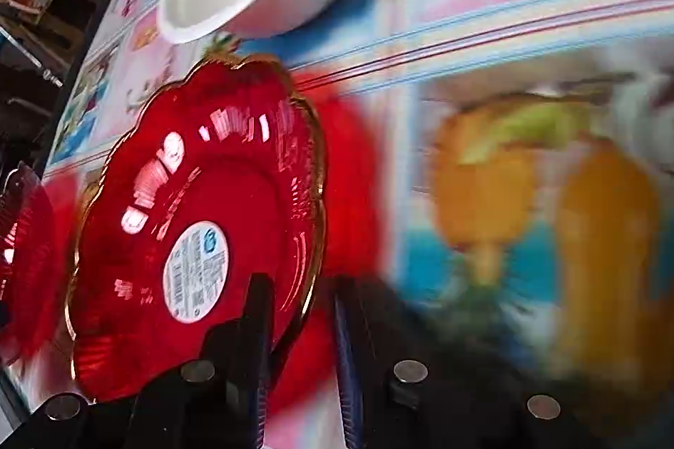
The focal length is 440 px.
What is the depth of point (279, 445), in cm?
12.0
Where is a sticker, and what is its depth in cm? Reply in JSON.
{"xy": [199, 257], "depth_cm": 17.6}
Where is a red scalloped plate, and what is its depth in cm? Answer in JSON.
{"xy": [207, 196], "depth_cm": 18.6}
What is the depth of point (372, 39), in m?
0.153
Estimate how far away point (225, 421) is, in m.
0.070
